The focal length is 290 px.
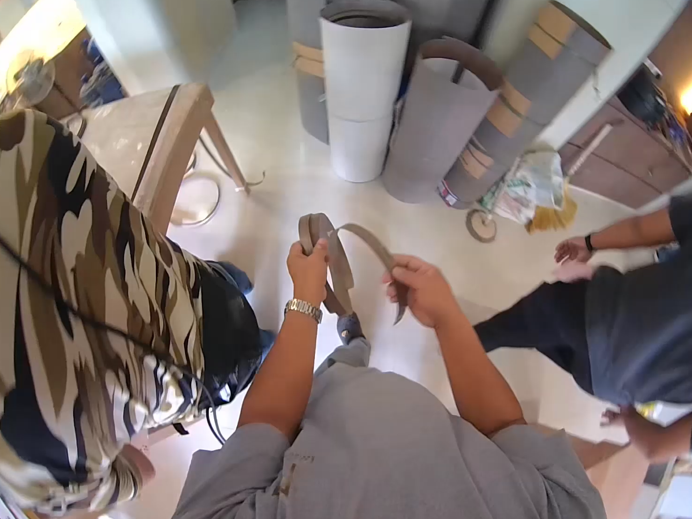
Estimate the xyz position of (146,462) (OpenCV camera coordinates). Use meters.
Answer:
(-0.325, 0.324, 0.289)

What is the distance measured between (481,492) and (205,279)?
517mm

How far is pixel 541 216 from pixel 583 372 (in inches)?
55.54

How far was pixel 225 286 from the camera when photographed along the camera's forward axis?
19.81 inches

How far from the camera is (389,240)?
4.721 feet

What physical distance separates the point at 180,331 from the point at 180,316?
2.3cm

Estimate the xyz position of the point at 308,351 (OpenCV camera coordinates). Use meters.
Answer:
(-0.059, 0.144, 0.433)

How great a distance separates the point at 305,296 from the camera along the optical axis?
0.46 meters

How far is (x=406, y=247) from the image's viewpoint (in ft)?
4.62

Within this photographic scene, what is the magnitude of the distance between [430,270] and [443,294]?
0.145 feet

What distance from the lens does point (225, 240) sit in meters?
1.44

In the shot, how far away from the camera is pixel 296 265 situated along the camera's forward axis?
0.49 m

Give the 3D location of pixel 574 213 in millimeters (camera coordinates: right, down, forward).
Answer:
(1537, -327, 1470)

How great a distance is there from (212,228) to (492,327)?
144.6 centimetres

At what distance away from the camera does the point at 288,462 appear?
221 mm

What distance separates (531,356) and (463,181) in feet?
3.65

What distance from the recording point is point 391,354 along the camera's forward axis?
1.27 m

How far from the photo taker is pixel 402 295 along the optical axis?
17.86 inches
